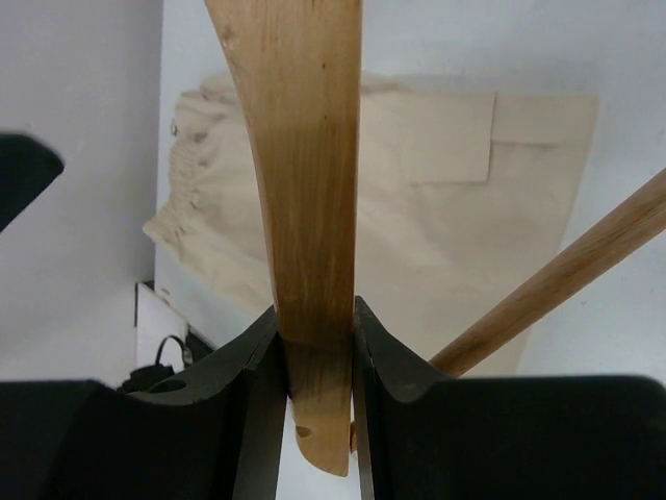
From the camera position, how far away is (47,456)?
3.0 centimetres

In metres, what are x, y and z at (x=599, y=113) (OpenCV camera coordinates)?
(0.167, -0.088, 0.256)

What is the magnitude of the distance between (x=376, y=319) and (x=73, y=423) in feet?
0.300

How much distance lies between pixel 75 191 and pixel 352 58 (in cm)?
75.1

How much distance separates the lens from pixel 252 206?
0.452m

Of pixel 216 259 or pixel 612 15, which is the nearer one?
pixel 612 15

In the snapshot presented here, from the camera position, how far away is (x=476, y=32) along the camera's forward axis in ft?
1.002

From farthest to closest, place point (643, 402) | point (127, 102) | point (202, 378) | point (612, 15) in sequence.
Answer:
point (127, 102) → point (612, 15) → point (202, 378) → point (643, 402)

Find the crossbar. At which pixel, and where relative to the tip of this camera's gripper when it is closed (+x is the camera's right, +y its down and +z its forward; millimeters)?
[567, 276], offset (68, -13, -39)

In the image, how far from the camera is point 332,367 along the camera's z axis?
0.401 feet

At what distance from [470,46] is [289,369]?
0.291 metres

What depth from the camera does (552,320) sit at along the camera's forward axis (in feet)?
0.950

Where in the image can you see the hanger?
(307, 188)

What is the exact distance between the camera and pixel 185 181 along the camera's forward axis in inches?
20.42

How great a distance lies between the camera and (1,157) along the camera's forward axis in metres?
0.114

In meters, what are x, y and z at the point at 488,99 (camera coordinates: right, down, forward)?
(0.105, -0.105, 0.279)

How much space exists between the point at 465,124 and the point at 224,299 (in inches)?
16.48

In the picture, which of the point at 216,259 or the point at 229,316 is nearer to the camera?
the point at 216,259

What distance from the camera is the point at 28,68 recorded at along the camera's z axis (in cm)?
58.6
